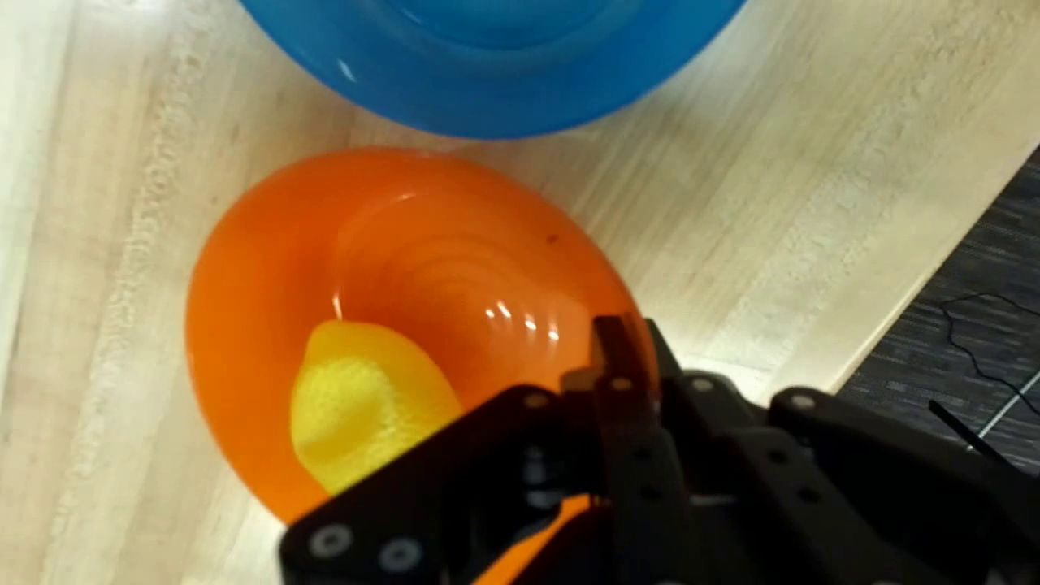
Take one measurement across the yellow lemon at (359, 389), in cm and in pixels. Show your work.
Actual span ≈ 4.4 cm
Edges: (290, 434), (422, 349)
Span in pixels = √((422 - 290)² + (434 - 349)²) = 157 px
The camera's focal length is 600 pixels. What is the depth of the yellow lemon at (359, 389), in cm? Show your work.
Depth = focal length × actual span / span in pixels = 600 × 4.4 / 157 = 16.8 cm
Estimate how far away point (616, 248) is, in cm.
18.8
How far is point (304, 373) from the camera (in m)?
0.174
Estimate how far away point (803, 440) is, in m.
0.113
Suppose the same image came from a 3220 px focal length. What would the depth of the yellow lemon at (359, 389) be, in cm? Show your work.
Depth = focal length × actual span / span in pixels = 3220 × 4.4 / 157 = 90.2 cm
